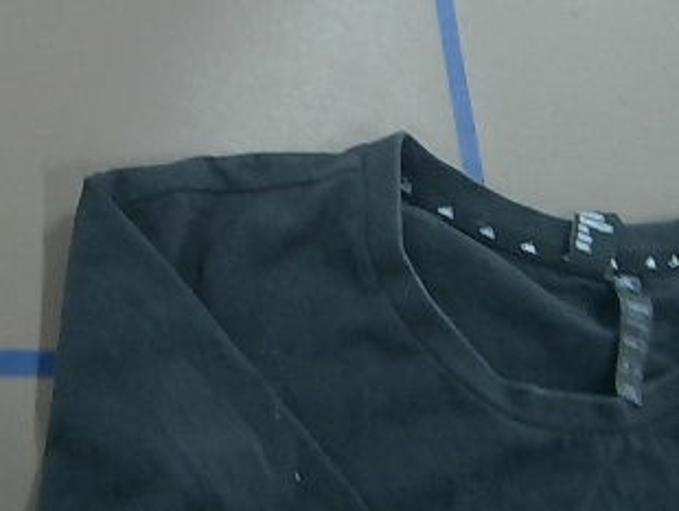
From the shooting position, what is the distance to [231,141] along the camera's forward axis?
42.8 cm

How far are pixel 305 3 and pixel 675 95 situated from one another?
7.84 inches

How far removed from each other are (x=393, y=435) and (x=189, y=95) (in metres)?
0.163

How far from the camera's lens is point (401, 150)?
44.5 cm

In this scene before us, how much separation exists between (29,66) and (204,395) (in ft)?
0.497

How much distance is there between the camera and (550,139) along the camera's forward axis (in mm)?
493

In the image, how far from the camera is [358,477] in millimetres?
393

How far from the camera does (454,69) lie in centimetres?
48.6

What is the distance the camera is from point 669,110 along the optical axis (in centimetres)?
52.8

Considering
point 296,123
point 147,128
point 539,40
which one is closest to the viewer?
point 147,128

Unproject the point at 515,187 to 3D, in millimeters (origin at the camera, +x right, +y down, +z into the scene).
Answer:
(80, -31, 476)

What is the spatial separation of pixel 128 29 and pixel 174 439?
0.576 feet

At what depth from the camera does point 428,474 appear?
40.5 cm

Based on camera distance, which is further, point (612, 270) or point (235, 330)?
point (612, 270)

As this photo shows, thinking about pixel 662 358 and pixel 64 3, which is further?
pixel 662 358

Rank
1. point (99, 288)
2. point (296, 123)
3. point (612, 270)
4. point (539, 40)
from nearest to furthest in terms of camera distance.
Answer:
point (99, 288) < point (296, 123) < point (612, 270) < point (539, 40)

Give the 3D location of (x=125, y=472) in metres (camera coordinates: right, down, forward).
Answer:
(-0.076, 0.077, 0.360)

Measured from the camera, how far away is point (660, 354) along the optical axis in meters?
0.469

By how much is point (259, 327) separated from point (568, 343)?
13.8cm

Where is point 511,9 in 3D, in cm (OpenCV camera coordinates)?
(8.5, -12.2, 51.3)

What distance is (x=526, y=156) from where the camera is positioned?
0.484 metres

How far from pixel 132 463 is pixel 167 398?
0.091 feet
